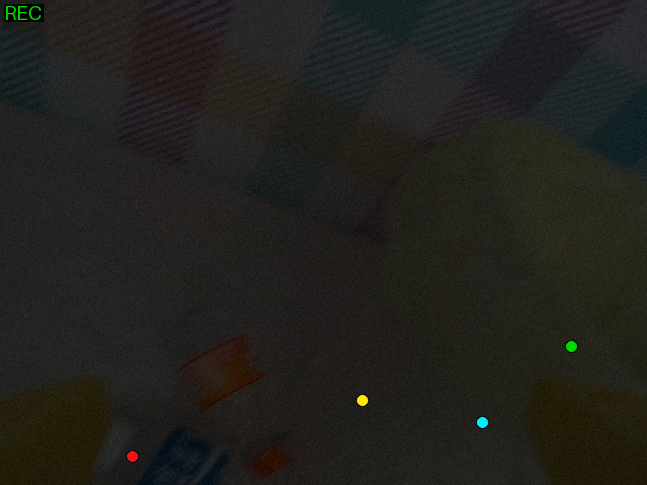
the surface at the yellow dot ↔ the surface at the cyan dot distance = 10 centimeters.
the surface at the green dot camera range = 15 centimeters.
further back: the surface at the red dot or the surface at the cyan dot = The surface at the red dot.
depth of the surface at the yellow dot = 27 centimeters.
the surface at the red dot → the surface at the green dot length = 31 centimeters.
